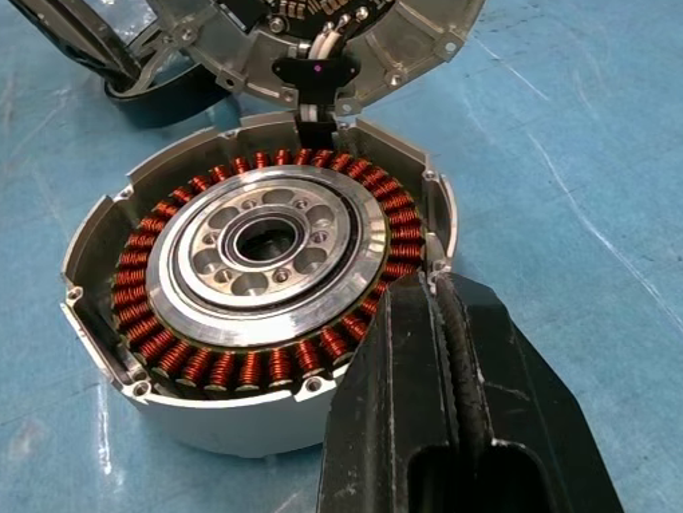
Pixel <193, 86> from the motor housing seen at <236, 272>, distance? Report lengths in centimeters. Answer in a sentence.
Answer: A string stretched from pixel <193, 86> to the motor housing seen at <236, 272> would measure 10.4 cm.
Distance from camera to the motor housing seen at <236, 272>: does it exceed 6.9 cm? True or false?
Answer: True.
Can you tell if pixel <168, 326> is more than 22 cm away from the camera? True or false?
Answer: False.
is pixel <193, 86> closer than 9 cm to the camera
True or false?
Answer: False.
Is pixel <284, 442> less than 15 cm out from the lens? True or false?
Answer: True.
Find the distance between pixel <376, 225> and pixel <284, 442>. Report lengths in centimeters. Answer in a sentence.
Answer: The Euclidean distance from pixel <376, 225> to pixel <284, 442> measures 5.3 cm.
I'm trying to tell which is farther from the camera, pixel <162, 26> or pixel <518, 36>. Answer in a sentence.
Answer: Between pixel <162, 26> and pixel <518, 36>, the object deeper in the scene is pixel <518, 36>.
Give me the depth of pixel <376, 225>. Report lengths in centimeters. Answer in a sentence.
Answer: From the lens, pixel <376, 225> is about 12.9 cm away.
